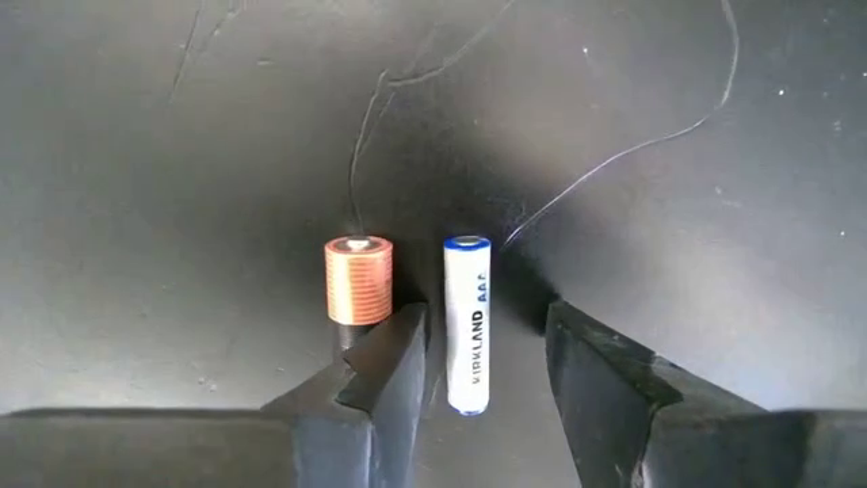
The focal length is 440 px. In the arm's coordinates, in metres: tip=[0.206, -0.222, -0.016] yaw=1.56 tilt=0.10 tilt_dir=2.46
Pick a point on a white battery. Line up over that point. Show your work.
White battery: at (466, 326)
Spot straight below the gripper: (481, 320)
Offset right in the image ≈ -0.005 m
Offset up in the image ≈ 0.006 m
Image right, in the arm's axes = (cos(yaw), sin(yaw)) = (cos(1.56), sin(1.56)) = (0.011, 1.000)
Image up, in the arm's axes = (-sin(yaw), cos(yaw)) = (-1.000, 0.011)
Move = offset right * image right + offset up * image up = -0.005 * (0.011, 1.000) + 0.006 * (-1.000, 0.011) = (-0.006, -0.005) m
Goal = tip + move = (0.206, -0.222) + (-0.006, -0.005) = (0.200, -0.227) m
Length of the move = sqrt((-0.006)^2 + (-0.005)^2) = 0.008 m
Already lined up (within 0.02 m)? 0.008 < 0.02, so yes
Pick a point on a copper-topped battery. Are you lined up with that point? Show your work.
Copper-topped battery: at (361, 279)
Spot straight below the gripper: (481, 320)
Offset right in the image ≈ -0.027 m
Offset up in the image ≈ 0.018 m
Image right, in the arm's axes = (cos(yaw), sin(yaw)) = (cos(1.56), sin(1.56)) = (0.011, 1.000)
Image up, in the arm's axes = (-sin(yaw), cos(yaw)) = (-1.000, 0.011)
Move = offset right * image right + offset up * image up = -0.027 * (0.011, 1.000) + 0.018 * (-1.000, 0.011) = (-0.018, -0.027) m
Goal = tip + move = (0.206, -0.222) + (-0.018, -0.027) = (0.188, -0.249) m
Length of the move = sqrt((-0.018)^2 + (-0.027)^2) = 0.032 m
Lined up (within 0.02 m)? 0.032 >= 0.02, so no
